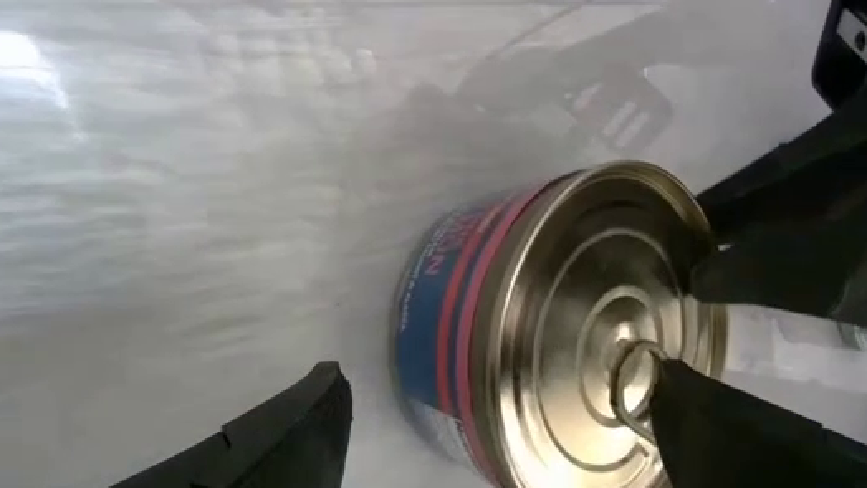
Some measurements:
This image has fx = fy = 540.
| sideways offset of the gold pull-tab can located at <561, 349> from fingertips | Right by 1.4 centimetres. |
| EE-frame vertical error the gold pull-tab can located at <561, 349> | Up by 0.4 centimetres. |
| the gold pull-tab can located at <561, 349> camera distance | 11.7 centimetres. |
